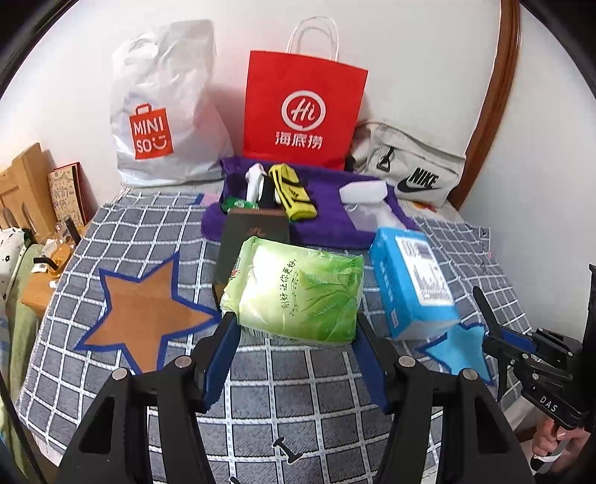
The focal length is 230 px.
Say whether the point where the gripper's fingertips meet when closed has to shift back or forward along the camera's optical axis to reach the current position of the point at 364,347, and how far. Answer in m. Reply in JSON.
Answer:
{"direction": "back", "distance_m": 0.037}

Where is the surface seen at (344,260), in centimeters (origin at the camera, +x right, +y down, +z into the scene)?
(2.8, 0.1, 12.4)

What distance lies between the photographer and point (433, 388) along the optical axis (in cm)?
6.3

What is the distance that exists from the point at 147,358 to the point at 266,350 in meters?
0.132

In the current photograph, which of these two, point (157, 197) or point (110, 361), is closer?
point (110, 361)

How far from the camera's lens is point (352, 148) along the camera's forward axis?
482mm

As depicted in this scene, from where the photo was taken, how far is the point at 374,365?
8.0cm

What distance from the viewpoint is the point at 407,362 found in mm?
74

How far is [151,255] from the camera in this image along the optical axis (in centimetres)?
28.4

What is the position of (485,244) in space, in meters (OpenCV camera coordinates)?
(0.541, -0.042, 0.477)

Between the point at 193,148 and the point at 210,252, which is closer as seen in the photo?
the point at 210,252

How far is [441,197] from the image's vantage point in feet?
1.707

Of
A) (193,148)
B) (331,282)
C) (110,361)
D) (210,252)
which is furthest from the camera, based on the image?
(193,148)

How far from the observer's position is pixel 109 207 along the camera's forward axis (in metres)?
0.320

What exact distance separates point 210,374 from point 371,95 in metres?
0.636

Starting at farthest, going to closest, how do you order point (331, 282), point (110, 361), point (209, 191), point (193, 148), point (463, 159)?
point (463, 159) → point (209, 191) → point (193, 148) → point (110, 361) → point (331, 282)

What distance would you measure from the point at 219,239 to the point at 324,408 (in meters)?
0.256

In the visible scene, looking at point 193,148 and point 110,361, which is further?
point 193,148

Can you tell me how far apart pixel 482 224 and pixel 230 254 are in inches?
31.05

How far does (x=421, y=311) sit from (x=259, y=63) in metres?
0.467

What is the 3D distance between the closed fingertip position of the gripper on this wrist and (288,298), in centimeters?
2.3

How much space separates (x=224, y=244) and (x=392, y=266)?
0.206 metres

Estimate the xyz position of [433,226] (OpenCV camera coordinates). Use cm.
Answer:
(32.7, -7.5, 46.5)

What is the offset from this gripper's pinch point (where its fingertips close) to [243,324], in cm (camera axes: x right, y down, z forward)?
(-2.6, -0.1, -1.8)

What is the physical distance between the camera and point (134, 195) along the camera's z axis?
0.357m

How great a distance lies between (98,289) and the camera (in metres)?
0.221

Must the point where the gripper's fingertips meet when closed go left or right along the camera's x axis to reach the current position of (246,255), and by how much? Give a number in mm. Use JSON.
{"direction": "left", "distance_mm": 27}
